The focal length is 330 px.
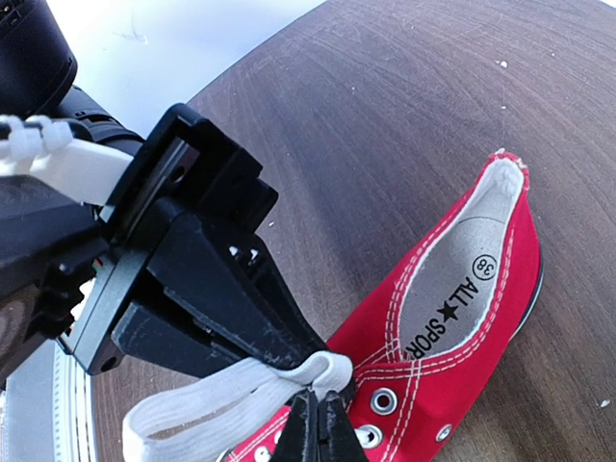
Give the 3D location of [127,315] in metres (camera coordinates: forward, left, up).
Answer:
(0.086, 0.056, -0.026)

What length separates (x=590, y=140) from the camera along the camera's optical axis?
154 millimetres

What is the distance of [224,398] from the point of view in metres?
0.07

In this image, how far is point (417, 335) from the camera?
11.9 cm

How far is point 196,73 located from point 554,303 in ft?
1.93

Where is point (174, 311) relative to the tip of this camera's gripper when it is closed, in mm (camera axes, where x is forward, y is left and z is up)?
(3, 45, 29)

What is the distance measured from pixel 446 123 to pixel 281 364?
8.07 inches

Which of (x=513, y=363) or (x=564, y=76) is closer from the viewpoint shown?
(x=513, y=363)

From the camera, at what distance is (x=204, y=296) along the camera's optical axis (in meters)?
0.09

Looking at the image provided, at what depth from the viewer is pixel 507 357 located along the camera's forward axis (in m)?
0.13

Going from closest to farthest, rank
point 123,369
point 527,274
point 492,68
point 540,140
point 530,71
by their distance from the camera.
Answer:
point 527,274
point 540,140
point 530,71
point 492,68
point 123,369

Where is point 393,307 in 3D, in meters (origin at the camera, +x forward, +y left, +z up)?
(0.126, -0.032, -0.032)

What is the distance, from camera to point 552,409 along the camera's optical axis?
11.0 centimetres

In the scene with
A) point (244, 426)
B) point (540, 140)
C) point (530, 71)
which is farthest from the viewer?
point (530, 71)

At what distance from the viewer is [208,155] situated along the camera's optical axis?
0.11 metres

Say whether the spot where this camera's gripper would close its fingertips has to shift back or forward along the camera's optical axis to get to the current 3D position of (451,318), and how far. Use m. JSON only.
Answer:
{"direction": "forward", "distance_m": 0.026}

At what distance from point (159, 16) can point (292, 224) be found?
0.46 metres

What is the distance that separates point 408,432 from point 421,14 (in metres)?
0.39

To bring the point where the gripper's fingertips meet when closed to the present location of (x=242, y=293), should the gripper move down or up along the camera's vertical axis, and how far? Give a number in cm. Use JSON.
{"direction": "up", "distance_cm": 3.7}

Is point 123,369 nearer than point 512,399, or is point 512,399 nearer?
point 512,399

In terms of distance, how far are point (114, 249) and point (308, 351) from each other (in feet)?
0.23

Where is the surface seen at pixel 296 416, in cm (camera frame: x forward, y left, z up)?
(7.5, 0.4, -4.8)

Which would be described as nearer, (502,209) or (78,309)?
(78,309)

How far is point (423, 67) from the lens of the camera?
260mm

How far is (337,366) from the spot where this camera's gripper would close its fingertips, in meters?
0.01

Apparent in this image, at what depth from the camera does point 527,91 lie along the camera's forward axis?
194mm

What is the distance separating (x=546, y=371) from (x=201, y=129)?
181mm
